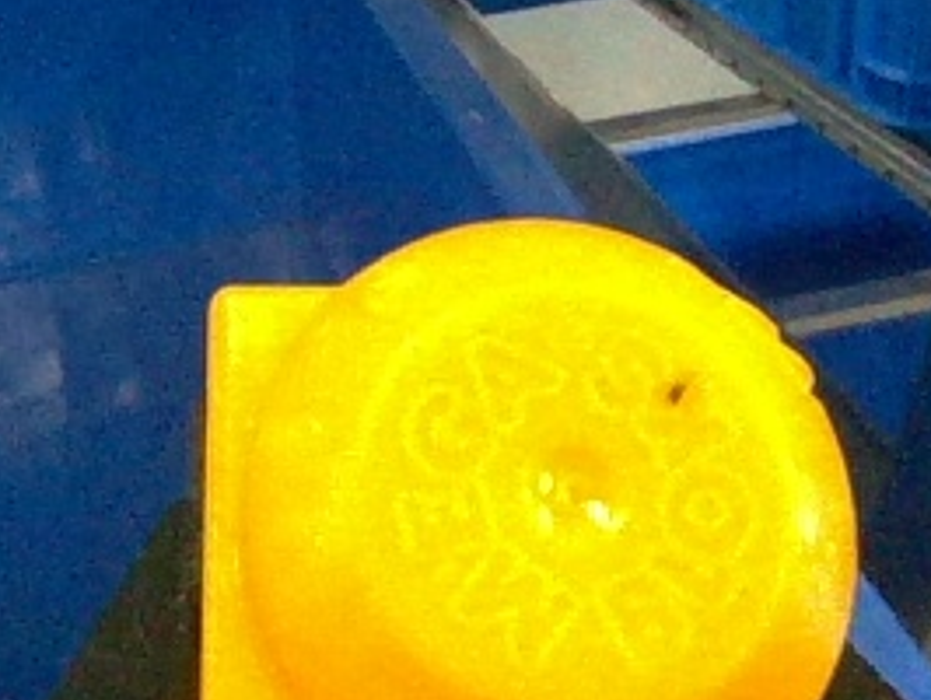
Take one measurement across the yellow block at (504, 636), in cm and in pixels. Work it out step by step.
Real size: about 3.1 cm
Endpoints: (204, 633), (841, 640)
Size in pixels = sqrt((841 - 204)^2 + (640 - 633)^2) = 637 px
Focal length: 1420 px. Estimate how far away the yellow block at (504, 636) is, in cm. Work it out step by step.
Depth = focal length * real size / size in pixels = 1420 * 3.1 / 637 = 6.9 cm
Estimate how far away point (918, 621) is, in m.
0.392
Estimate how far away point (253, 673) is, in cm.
7.2
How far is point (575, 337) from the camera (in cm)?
6.8
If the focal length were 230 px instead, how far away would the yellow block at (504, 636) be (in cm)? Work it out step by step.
Depth = focal length * real size / size in pixels = 230 * 3.1 / 637 = 1.1 cm
